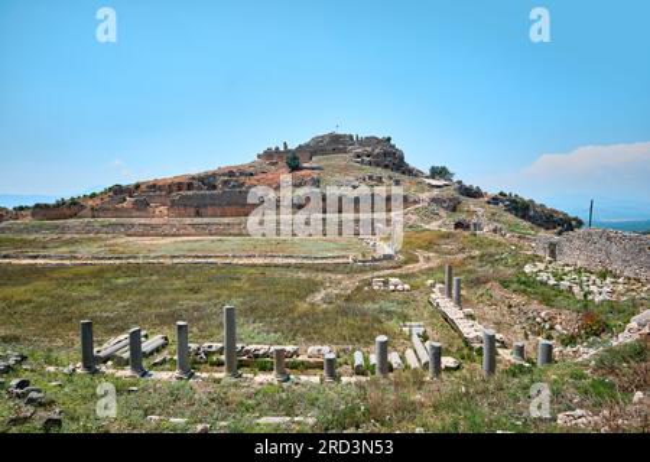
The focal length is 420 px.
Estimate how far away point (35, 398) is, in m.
7.934
